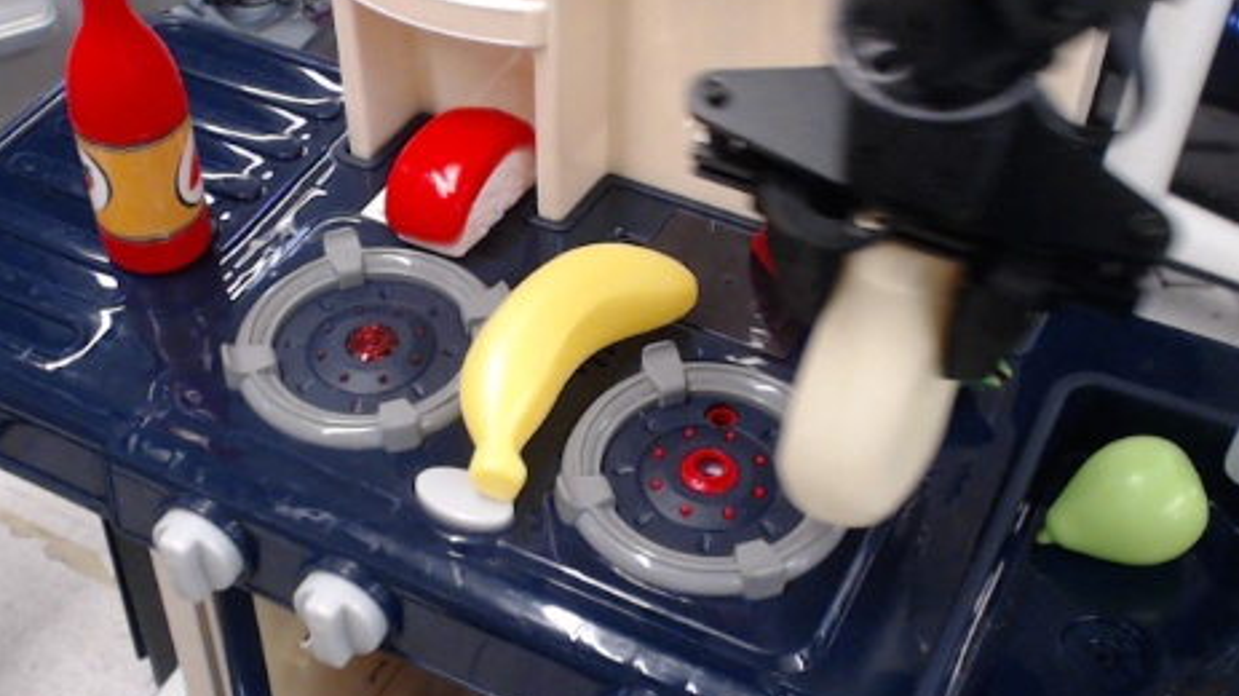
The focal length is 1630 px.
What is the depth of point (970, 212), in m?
0.326
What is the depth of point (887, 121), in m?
0.309
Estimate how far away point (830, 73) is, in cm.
34.6
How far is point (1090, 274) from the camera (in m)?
0.340
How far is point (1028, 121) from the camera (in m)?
0.336
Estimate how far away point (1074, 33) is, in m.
0.276
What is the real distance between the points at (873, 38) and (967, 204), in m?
0.046
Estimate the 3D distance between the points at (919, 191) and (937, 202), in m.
0.004
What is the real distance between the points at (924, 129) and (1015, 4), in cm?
5.0
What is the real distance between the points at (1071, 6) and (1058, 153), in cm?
6.7
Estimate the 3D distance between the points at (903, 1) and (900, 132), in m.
0.037
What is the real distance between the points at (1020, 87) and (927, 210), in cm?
4.6
